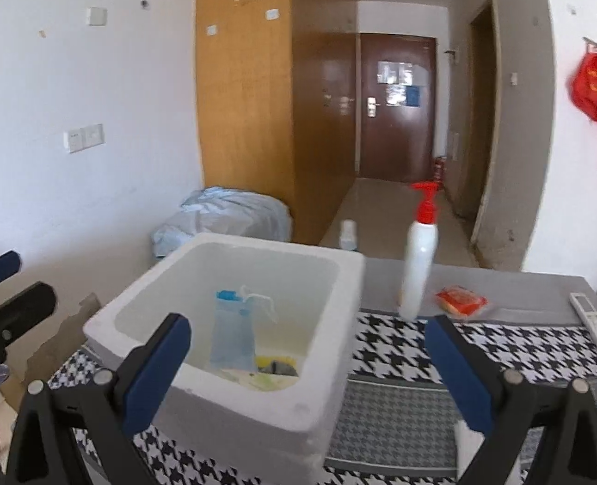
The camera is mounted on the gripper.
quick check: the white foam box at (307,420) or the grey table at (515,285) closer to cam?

I'd say the white foam box.

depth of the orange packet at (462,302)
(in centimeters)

About 37.1 cm.

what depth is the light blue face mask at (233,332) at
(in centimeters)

The light blue face mask at (233,332) sits about 25.8 cm away.

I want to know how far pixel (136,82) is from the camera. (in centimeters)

I'd estimate 96.5 cm.

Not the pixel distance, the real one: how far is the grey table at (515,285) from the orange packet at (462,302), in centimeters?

Estimated: 16.9 cm.

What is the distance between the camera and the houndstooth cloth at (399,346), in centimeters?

Looks like 34.1 cm.

